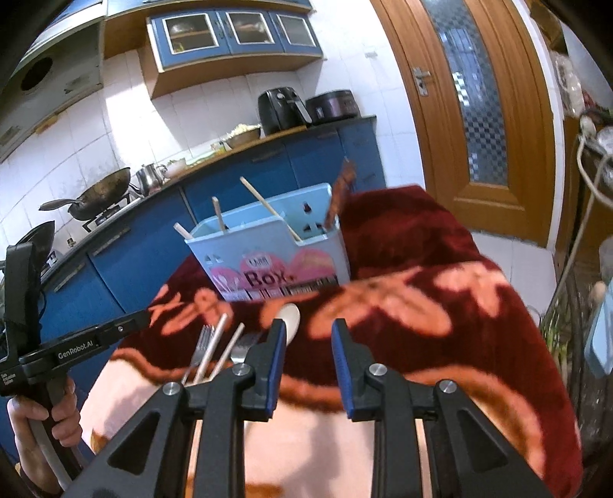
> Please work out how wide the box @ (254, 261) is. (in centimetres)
roughly 12.7cm
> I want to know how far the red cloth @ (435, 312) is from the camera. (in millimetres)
roughly 195mm
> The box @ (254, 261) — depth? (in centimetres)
roughly 26.8cm
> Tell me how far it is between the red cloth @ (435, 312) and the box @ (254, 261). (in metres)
roughly 0.202m
